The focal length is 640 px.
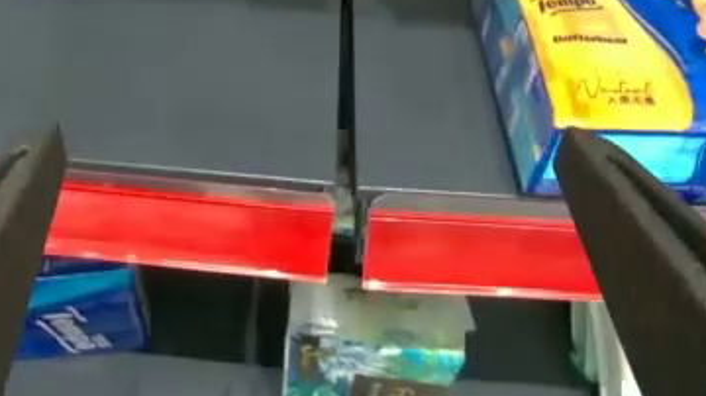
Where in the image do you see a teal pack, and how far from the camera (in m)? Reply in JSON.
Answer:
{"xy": [379, 365], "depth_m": 0.502}

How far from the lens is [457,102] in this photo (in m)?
0.330

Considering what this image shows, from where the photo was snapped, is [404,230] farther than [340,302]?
No

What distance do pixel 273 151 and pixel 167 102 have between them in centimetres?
6.2

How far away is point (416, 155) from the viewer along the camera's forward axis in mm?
302

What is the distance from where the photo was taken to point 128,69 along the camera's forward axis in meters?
0.320

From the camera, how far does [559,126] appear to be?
0.262m

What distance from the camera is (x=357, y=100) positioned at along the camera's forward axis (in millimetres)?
323

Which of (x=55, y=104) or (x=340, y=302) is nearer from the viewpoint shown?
(x=55, y=104)

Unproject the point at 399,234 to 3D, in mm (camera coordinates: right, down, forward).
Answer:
(19, 15, 284)

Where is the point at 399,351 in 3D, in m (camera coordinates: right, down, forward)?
(0.032, 0.112, 0.482)

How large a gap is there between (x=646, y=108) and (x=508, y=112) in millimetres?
59

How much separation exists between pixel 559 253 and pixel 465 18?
0.151 m

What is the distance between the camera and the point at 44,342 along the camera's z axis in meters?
0.604

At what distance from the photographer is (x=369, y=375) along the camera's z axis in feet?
1.713

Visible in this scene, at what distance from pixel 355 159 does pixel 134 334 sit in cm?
42.0

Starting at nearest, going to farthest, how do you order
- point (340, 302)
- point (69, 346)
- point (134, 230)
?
point (134, 230) → point (340, 302) → point (69, 346)

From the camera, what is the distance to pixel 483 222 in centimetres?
28.8
